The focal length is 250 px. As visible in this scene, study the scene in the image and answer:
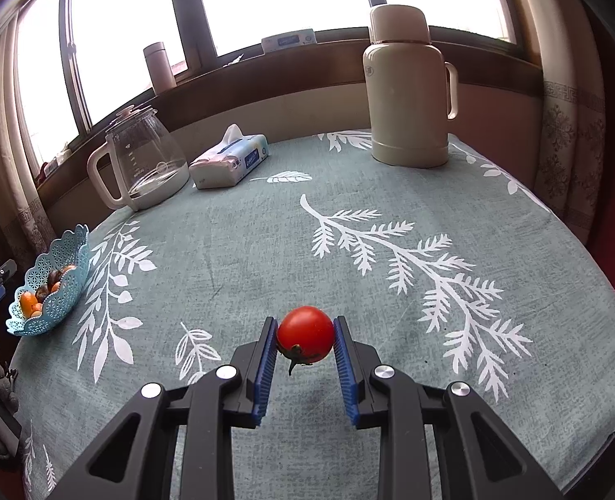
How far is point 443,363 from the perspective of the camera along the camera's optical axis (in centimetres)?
12.0

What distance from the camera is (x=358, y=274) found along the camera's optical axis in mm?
188

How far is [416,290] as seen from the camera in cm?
16.6

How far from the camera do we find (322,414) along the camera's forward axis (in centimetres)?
11.4

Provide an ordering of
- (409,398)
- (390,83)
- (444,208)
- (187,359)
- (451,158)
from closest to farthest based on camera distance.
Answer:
1. (409,398)
2. (187,359)
3. (444,208)
4. (390,83)
5. (451,158)

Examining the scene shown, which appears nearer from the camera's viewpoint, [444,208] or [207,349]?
[207,349]

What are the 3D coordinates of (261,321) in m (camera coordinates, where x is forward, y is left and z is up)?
(0.171, 0.032, -0.050)

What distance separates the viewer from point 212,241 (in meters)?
0.264

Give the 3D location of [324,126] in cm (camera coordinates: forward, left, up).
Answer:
(55.6, -4.1, 29.7)

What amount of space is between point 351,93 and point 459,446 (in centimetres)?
63.3

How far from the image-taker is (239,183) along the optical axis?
1.256ft

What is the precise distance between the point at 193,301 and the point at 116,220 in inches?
14.98

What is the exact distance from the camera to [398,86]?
266mm

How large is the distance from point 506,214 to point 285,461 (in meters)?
0.284

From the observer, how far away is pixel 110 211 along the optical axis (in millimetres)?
673

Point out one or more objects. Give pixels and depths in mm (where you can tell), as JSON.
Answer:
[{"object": "red tomato", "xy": [306, 334], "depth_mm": 106}, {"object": "cream thermos", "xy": [406, 91], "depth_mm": 265}, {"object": "basket", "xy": [67, 297]}, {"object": "teal leaf-print cloth", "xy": [266, 243], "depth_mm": 241}, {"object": "tissue pack", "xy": [229, 157], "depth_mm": 369}, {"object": "white handle", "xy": [97, 176], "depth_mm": 334}]

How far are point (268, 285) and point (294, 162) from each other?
271mm

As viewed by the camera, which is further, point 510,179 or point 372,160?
point 372,160
